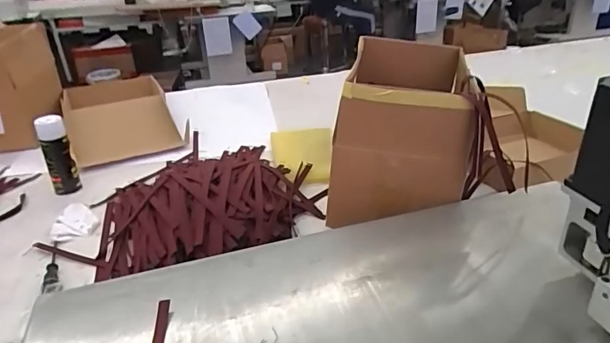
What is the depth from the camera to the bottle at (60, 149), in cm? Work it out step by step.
Edges: (45, 115), (70, 193)
Real span across the view ≈ 20.5 cm
Span in the image = √((70 - 45)² + (193 - 115)²) = 82 px
Focal length ≈ 450 px
Distance = focal length · real span / span in the image = 450 · 20.5 / 82 = 112.5 cm
